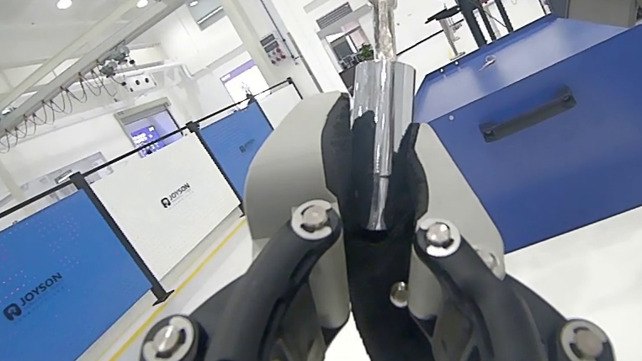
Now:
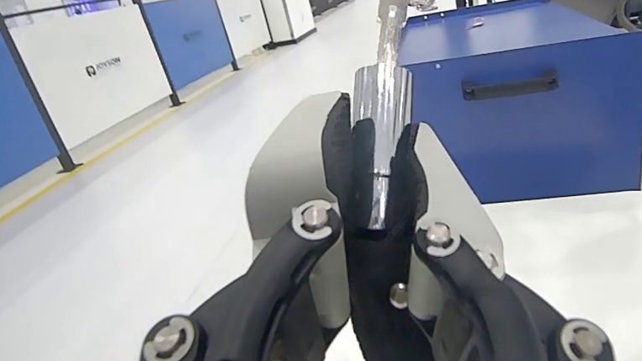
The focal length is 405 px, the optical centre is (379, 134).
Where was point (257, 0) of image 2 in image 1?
[297, 96]
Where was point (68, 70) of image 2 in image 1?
[147, 206]
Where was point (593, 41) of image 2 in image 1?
[599, 47]
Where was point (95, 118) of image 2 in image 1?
[177, 245]
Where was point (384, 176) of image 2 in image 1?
moved
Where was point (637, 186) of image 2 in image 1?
out of view
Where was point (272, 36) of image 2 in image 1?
hidden
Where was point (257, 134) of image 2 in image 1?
hidden
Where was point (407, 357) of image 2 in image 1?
on the gripper
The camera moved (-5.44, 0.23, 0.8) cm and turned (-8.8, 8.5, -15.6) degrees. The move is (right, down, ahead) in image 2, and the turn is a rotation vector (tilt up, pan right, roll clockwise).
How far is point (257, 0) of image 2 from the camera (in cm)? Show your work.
Same point in image 1: (297, 96)
Lens distortion: small
With the camera's turn undone = (297, 96) rotated by (8.8, -8.5, 15.6) degrees = (252, -1)
Shift in x = 252 − 257 = -5 px, too small to triangulate
Estimated depth ≈ 602.9 cm
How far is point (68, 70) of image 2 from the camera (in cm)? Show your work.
Same point in image 1: (147, 206)
Lens distortion: too large to triangulate
Estimated depth ≈ 303.7 cm
